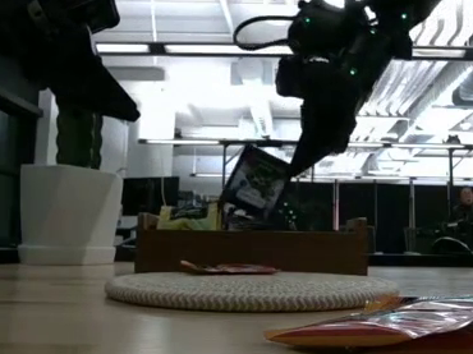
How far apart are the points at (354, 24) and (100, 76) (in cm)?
31.1
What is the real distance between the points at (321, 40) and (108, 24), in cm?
24.4
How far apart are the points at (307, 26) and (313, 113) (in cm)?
13.2
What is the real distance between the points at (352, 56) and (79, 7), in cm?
28.8
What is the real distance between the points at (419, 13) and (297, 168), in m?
0.244
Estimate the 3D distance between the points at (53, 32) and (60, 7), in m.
0.039
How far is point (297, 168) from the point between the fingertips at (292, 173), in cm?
1.0
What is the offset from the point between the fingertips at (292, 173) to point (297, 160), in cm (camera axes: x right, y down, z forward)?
0.6, -1.5, -0.6
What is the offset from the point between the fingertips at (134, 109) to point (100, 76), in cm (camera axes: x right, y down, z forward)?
-2.2, -2.4, -2.2
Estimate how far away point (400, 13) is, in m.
0.492
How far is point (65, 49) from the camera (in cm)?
35.5
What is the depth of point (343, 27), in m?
0.523
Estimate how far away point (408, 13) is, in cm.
49.8
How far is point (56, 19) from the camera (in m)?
0.350
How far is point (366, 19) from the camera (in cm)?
52.4
